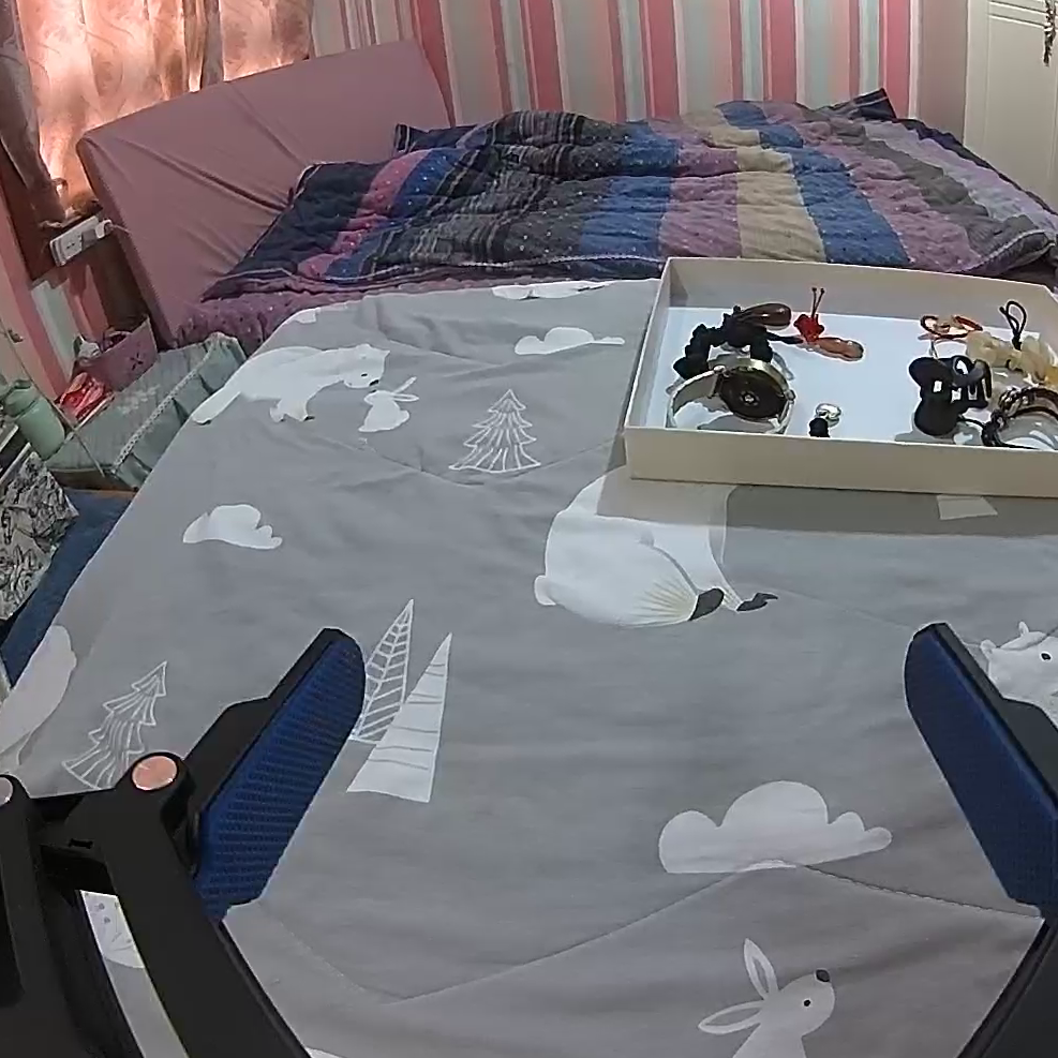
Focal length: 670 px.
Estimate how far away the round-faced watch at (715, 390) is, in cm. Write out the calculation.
Physical size ≈ 7.0 cm
Edges: (672, 387), (794, 396)
Apparent size = √((794 - 672)² + (396 - 387)²) = 122 px
Depth = focal length · physical size / apparent size = 670 · 7.0 / 122 = 38.4 cm
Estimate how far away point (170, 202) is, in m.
1.249
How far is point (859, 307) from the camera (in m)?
0.502
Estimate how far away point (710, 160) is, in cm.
167.5
